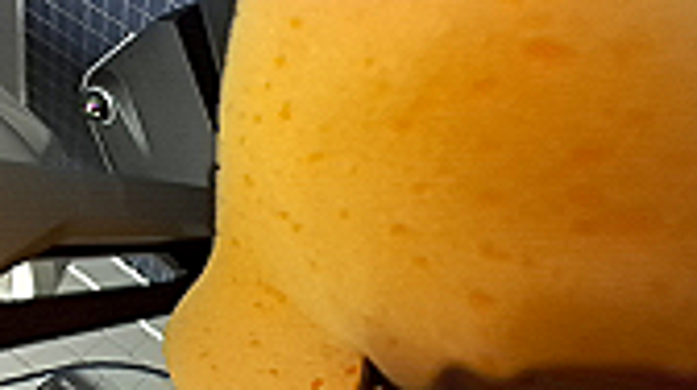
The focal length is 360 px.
[INFO] the surface at (163, 168) depth from viewpoint: 505 millimeters
[INFO] dist the surface at (163, 168) to the surface at (114, 143): 100 millimeters
[INFO] the surface at (209, 76) range from camera: 457 millimeters
[INFO] the surface at (114, 143) distance from viewpoint: 533 millimeters
[INFO] the surface at (217, 22) distance from lens: 451 millimeters
[INFO] the surface at (151, 138) depth value: 499 millimeters
[INFO] the surface at (188, 151) observed depth: 474 millimeters
[INFO] the surface at (209, 26) observed depth: 457 millimeters
